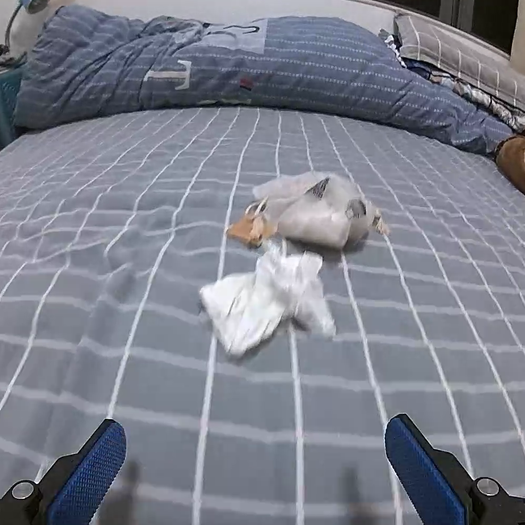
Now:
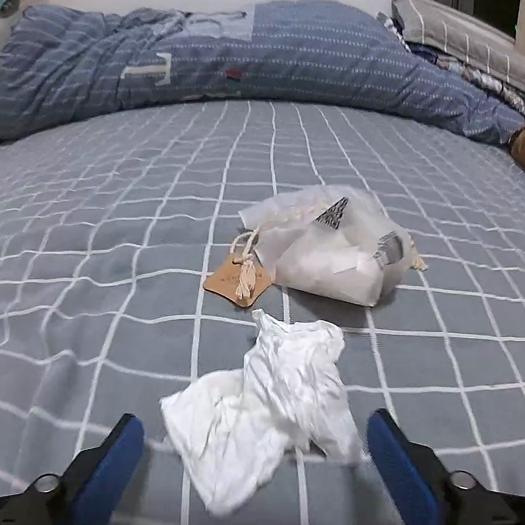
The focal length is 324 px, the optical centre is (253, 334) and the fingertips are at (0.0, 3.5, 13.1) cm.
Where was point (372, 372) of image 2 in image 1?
[344, 290]
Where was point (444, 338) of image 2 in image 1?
[400, 277]
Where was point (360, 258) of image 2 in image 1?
[334, 214]
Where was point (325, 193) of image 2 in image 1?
[315, 177]
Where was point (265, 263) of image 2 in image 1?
[270, 220]
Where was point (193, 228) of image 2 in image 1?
[217, 199]
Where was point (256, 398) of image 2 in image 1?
[263, 286]
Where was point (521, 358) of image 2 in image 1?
[466, 298]
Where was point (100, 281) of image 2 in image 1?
[146, 230]
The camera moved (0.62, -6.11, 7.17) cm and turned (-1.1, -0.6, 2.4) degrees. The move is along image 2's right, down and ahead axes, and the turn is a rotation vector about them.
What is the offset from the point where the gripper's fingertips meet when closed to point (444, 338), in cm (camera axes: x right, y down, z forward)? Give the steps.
Same point in image 1: (400, 277)
Lens distortion: too large to triangulate
Depth ≈ 17.4 cm
Right of the camera ≈ 11.7 cm
Down from the camera ≈ 0.2 cm
From the fingertips = (right, down, depth) - fingertips = (11.7, 0.2, 17.4) - (0.0, 3.5, 13.1) = (11.7, -3.3, 4.3) cm
Between the fingers? no
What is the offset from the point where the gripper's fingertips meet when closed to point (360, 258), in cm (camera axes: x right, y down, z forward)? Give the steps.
Same point in image 1: (334, 214)
Lens distortion: too large to triangulate
Depth ≈ 16.0 cm
Right of the camera ≈ 5.6 cm
Down from the camera ≈ -4.0 cm
From the fingertips = (right, down, depth) - fingertips = (5.6, -4.0, 16.0) - (0.0, 3.5, 13.1) = (5.6, -7.5, 2.9) cm
Between the fingers? no
